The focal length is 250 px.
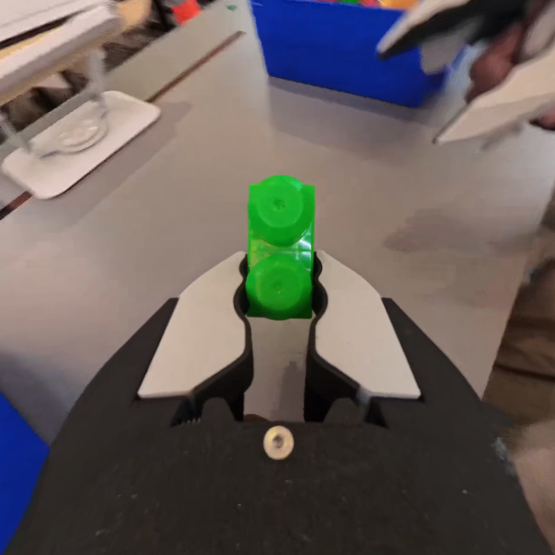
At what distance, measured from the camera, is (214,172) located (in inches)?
13.16

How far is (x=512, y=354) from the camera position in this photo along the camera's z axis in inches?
10.00

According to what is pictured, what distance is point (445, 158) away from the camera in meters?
0.29

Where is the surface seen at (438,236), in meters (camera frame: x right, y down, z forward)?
(0.168, -0.043, 0.250)

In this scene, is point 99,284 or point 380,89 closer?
point 99,284

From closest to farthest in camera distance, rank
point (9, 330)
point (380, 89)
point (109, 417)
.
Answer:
point (109, 417) → point (9, 330) → point (380, 89)

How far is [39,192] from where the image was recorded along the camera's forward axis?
0.36 metres

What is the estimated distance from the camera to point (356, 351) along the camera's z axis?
0.07 metres

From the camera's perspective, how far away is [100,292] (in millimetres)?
278

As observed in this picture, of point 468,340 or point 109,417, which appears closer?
point 109,417

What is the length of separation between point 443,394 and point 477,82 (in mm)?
235

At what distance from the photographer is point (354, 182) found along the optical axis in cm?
29.5

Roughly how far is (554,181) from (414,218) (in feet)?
0.52

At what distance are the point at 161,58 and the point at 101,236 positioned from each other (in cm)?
44.0

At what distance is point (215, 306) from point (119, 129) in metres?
0.46

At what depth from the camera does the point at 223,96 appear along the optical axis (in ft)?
1.35

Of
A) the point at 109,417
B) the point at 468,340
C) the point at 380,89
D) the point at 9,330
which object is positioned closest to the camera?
the point at 109,417

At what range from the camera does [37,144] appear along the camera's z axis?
40.7 cm

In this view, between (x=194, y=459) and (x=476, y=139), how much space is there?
419 millimetres

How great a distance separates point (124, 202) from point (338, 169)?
0.941 ft

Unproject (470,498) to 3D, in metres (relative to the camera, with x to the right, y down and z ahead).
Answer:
(0.033, 0.038, 0.042)

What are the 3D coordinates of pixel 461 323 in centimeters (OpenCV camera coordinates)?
(16.2, 4.0, 21.3)

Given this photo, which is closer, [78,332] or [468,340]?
[468,340]
